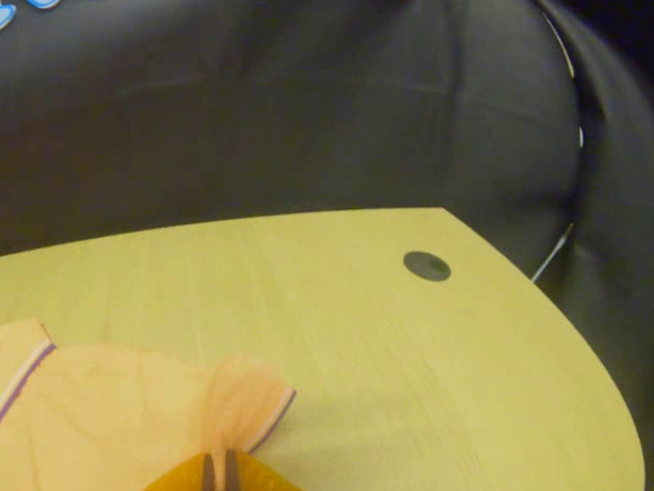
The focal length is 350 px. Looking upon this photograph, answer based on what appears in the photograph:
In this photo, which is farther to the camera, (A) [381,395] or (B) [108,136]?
(B) [108,136]

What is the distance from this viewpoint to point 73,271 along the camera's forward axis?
0.277 metres

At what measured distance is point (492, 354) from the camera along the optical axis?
0.847 ft

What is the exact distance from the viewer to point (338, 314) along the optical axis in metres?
0.275

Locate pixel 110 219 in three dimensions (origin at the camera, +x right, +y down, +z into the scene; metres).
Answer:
(-0.256, -0.047, 0.355)

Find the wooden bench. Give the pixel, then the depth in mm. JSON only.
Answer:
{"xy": [386, 365], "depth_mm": 232}

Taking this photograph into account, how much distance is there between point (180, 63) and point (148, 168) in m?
0.150

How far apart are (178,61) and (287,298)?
1.031ft

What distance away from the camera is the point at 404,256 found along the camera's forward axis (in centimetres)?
37.4

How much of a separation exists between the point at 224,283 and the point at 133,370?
122mm

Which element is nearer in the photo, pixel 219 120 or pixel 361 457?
pixel 361 457

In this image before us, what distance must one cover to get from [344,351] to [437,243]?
0.234 m

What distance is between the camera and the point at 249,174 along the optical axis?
406 mm

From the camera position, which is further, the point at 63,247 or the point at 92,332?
the point at 63,247

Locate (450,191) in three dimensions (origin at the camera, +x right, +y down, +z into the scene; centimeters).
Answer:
(20.0, -10.1, 51.4)

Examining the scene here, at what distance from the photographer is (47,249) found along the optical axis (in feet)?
1.009

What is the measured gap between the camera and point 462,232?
458mm

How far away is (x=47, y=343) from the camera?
0.615 feet
